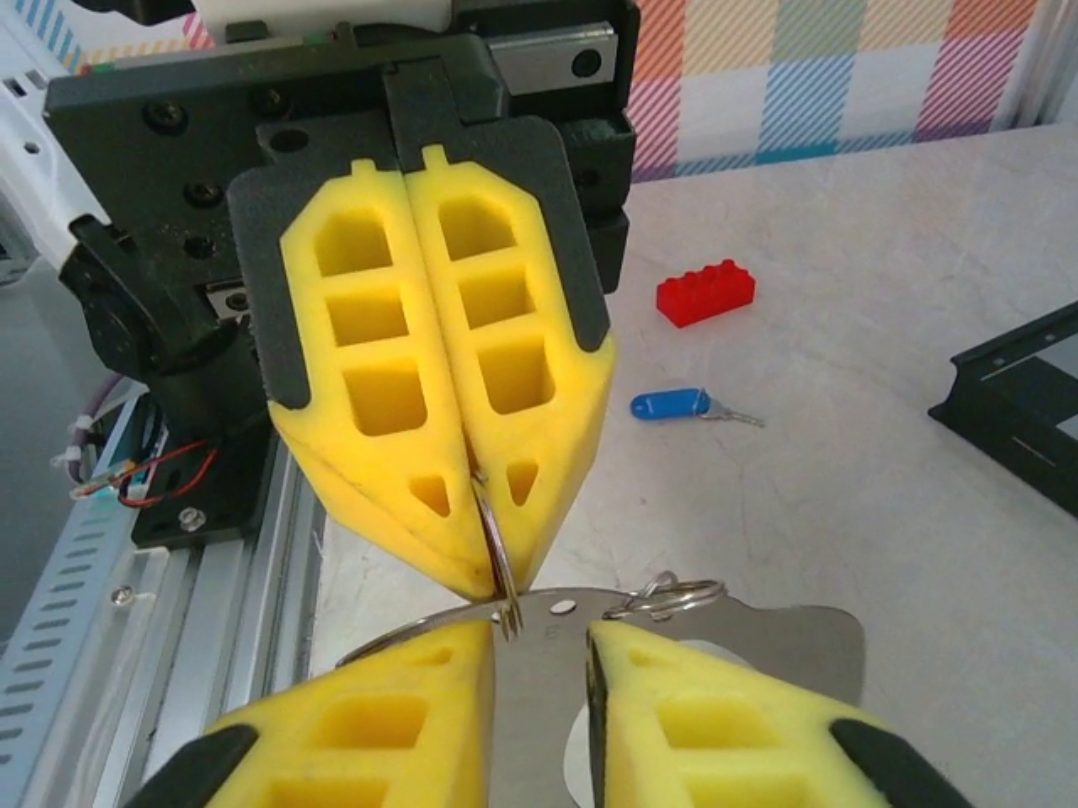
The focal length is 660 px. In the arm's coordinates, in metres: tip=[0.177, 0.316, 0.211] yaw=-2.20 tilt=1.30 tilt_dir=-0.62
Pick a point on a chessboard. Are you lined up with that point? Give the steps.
Chessboard: pixel (1019, 404)
Where the gripper would land if lowered vertically: below the picture
Offset right in the picture ~ 0.236 m
Offset up in the picture ~ 0.203 m
Picture right, in the arm's axes = (cos(yaw), sin(yaw)) = (cos(-2.20), sin(-2.20)) = (-0.589, -0.808)
Picture up, in the arm's axes = (-sin(yaw), cos(yaw)) = (0.808, -0.589)
Move = offset right * picture right + offset up * picture up = 0.236 * (-0.589, -0.808) + 0.203 * (0.808, -0.589) = (0.025, -0.310) m
Goal = tip + move = (0.177, 0.316) + (0.025, -0.310) = (0.202, 0.006) m
Length of the move = sqrt(0.025**2 + (-0.310)**2) = 0.311 m
Lined up (within 0.02 m)? 0.311 >= 0.02, so no
